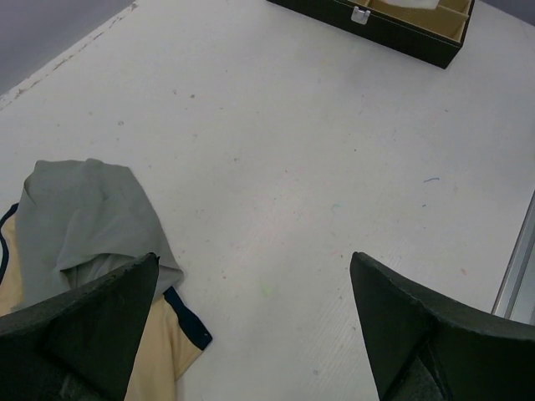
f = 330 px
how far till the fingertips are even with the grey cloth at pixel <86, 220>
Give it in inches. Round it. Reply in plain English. Only counting the approach direction, the grey cloth at pixel <86, 220> is forward of the fingertip plane by 6 in.
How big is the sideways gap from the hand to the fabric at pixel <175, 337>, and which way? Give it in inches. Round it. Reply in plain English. The arm's lateral step to align the jaws with the fabric at pixel <175, 337> is 4 in left.
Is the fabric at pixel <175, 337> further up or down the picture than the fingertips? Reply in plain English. In the picture, the fabric at pixel <175, 337> appears further down.
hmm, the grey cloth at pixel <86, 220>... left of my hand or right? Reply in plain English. Aligning the TCP with the grey cloth at pixel <86, 220> requires a shift to the left.
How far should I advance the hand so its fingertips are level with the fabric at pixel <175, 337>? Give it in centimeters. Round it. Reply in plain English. The remaining forward travel before the fingers are even with the fabric at pixel <175, 337> is 4 cm.
